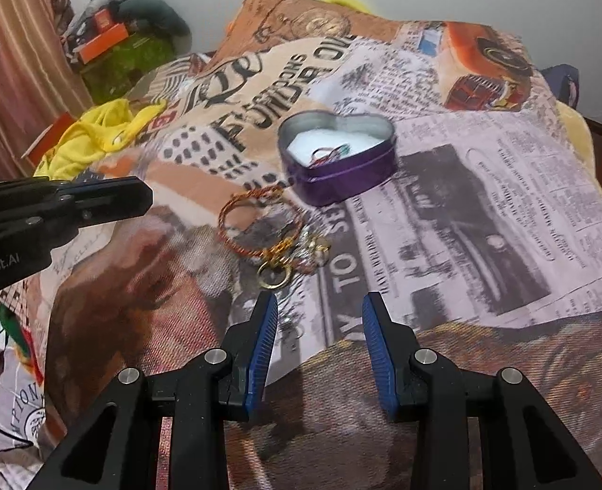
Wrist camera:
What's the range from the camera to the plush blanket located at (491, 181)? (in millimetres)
196 mm
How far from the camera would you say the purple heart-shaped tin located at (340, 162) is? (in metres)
0.19 m
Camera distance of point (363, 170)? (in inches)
8 in
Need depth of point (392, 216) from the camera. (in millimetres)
193 mm
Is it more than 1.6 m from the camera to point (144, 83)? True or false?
false
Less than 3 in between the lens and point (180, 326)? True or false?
false
